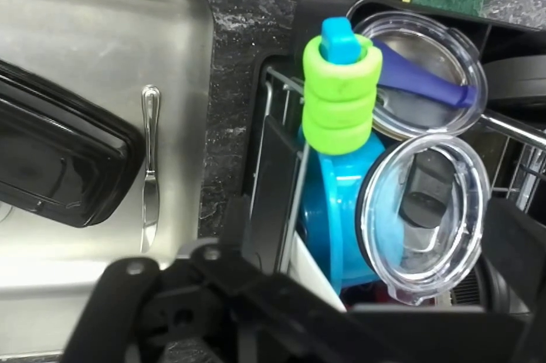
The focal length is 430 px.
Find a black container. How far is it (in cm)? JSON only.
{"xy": [17, 139], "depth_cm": 46.2}
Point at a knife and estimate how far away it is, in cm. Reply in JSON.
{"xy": [150, 95], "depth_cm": 52.7}
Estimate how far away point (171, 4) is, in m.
0.485
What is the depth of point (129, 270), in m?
0.105
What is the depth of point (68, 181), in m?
0.495
